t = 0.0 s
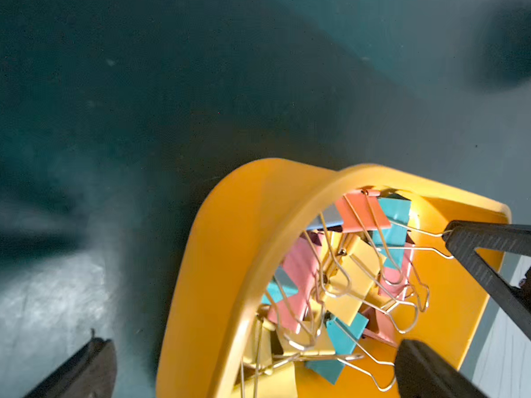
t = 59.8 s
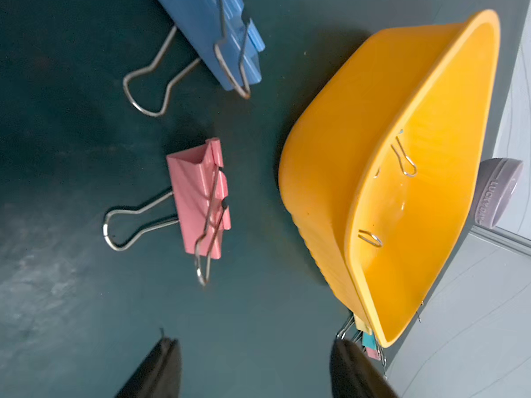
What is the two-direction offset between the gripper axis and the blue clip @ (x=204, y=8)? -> Correction is 1.9 cm to the left and 9.4 cm up.
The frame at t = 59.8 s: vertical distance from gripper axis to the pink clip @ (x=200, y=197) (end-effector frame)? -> Jog 2.3 cm up.
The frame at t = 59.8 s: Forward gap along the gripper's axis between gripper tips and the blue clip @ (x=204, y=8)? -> Something like 6.3 cm.
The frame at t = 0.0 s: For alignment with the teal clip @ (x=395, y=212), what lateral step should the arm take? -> It's 9.1 cm to the right.
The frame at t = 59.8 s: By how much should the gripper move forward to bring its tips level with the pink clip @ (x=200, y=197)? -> It's 5.8 cm.
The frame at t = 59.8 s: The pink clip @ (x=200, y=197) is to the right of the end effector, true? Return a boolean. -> false
